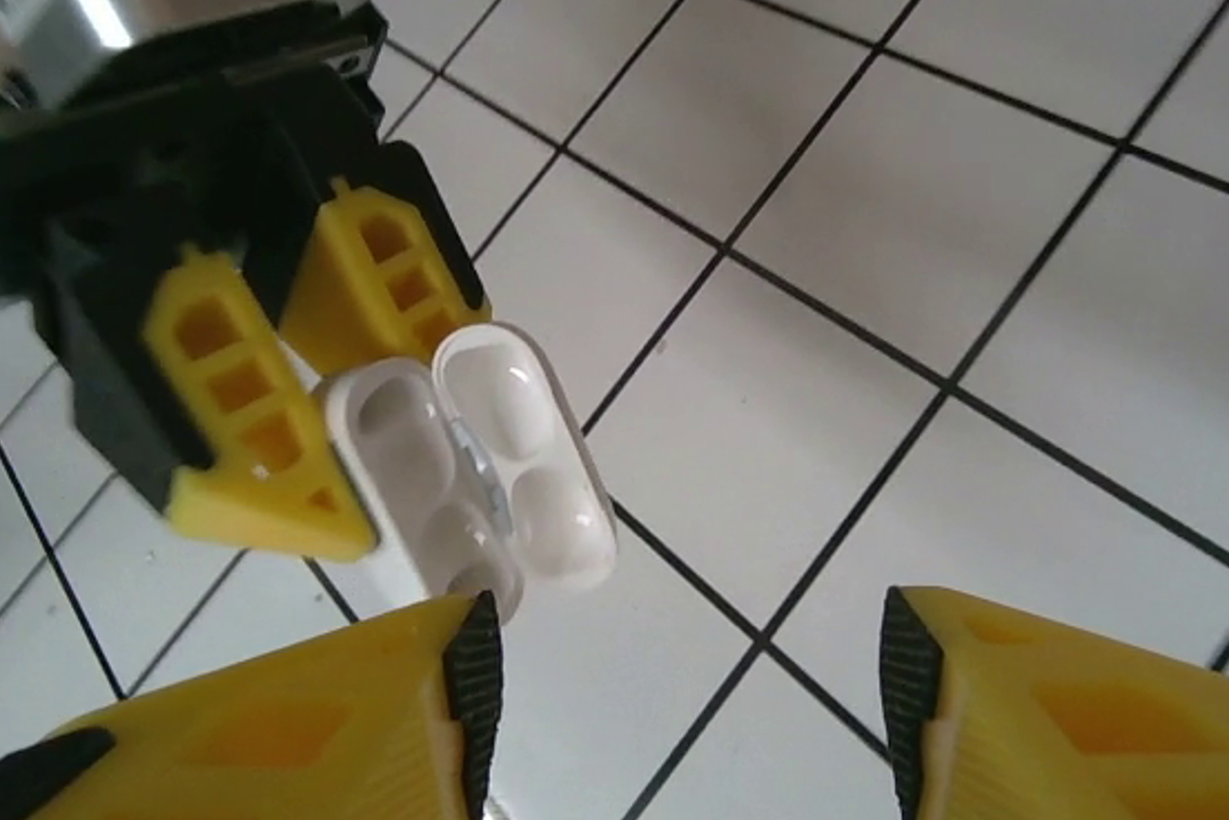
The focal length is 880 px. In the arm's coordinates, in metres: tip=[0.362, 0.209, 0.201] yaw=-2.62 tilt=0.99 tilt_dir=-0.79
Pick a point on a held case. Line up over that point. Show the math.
Held case: at (482, 484)
Going straight down, the gripper lands at: (931, 715)
Offset right in the image ≈ -0.066 m
Offset up in the image ≈ 0.040 m
Image right, in the arm's axes = (cos(yaw), sin(yaw)) = (cos(-2.62), sin(-2.62)) = (-0.867, -0.498)
Image up, in the arm's axes = (-sin(yaw), cos(yaw)) = (0.498, -0.867)
Move = offset right · image right + offset up · image up = -0.066 · (-0.867, -0.498) + 0.040 · (0.498, -0.867) = (0.077, -0.002) m
New position = tip + move = (0.362, 0.209) + (0.077, -0.002) = (0.439, 0.207) m
Length of the move = √(0.077² + (-0.002)²) = 0.077 m
Lined up already (within 0.02 m)? 0.077 ≥ 0.02, so no
